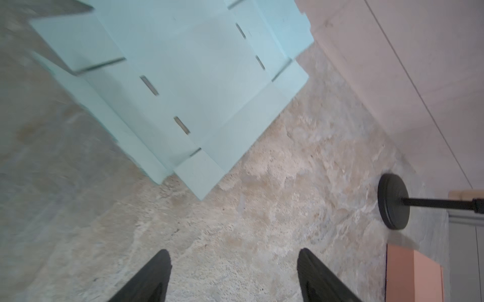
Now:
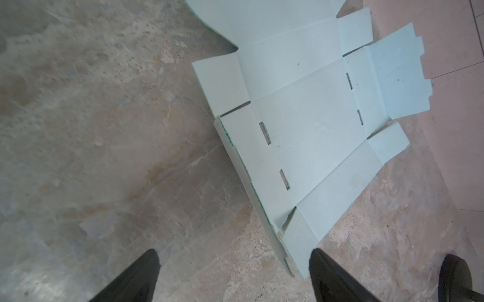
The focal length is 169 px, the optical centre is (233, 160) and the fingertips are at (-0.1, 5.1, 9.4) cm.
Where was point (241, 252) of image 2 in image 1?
[146, 194]
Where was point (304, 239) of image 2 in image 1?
[207, 171]
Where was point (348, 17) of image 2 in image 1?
out of view
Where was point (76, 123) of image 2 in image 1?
out of view
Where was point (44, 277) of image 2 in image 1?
out of view
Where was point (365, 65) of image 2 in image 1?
[253, 14]
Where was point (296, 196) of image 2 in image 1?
[198, 138]
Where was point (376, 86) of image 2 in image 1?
[268, 31]
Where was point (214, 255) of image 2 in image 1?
[114, 200]
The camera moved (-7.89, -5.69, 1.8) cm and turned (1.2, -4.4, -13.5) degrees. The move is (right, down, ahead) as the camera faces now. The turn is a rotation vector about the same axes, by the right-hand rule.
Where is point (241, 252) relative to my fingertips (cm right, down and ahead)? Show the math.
Match in image 1: (146, 194)
Lens distortion: small
Without the rotation = (146, 194) rotated by (-1.2, 4.4, 13.5) degrees = (156, 177)
Shift in x = 156 − 241 = -85 px
Pixels from centre = 156 − 233 = -77 px
Depth = (focal length × move right − pixels from centre × move ahead) / shift = (169 × (-7.89) − (-77) × 1.8) / (-85) = (-1333.41 − (-138.6)) / (-85) = -1194.81 / (-85) = 14.1 cm
Right of the camera ≈ 0.6 cm
Down from the camera ≈ 7.2 cm
From the fingertips = (right, down, depth) − fingertips = (0.6, 7.2, 14.1) − (-0.1, 5.1, 9.4) = (0.7, 2.1, 4.7) cm
Between the fingers? no
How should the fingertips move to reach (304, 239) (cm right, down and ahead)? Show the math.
Match in image 1: (207, 171)
Lens distortion: small
Without the rotation = (207, 171) rotated by (-1.2, 4.4, 13.5) degrees = (218, 170)
Shift in x = 218 − 304 = -86 px
Pixels from centre = 218 − 233 = -15 px
Depth = (focal length × move right − pixels from centre × move ahead) / shift = (169 × (-7.89) − (-15) × 1.8) / (-86) = (-1333.41 − (-27)) / (-86) = -1306.41 / (-86) = 15.2 cm
Right of the camera ≈ 6.4 cm
Down from the camera ≈ 6.6 cm
From the fingertips = (right, down, depth) − fingertips = (6.4, 6.6, 15.2) − (-0.1, 5.1, 9.4) = (6.5, 1.5, 5.8) cm
Between the fingers? no
